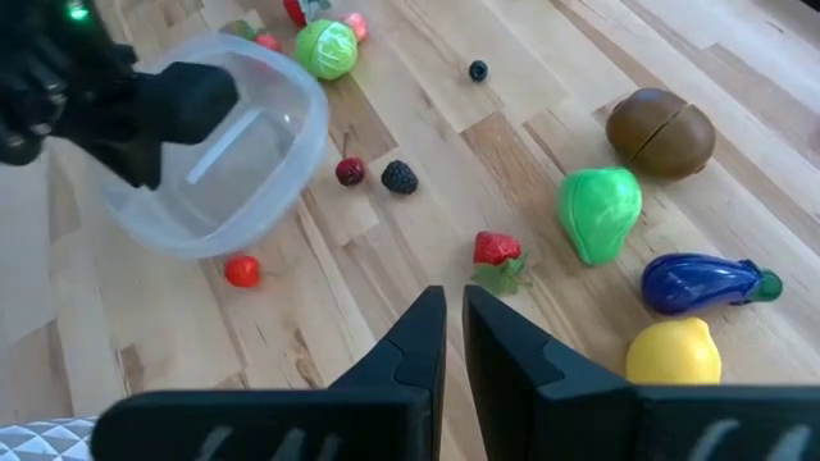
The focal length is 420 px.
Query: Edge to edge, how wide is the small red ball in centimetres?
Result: 2.6 cm
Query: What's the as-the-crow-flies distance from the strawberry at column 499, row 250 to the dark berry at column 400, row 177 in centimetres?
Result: 9.2 cm
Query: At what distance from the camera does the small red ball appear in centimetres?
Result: 30.2 cm
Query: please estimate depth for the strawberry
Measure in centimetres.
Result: 26.3 cm
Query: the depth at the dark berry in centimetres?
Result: 30.4 cm
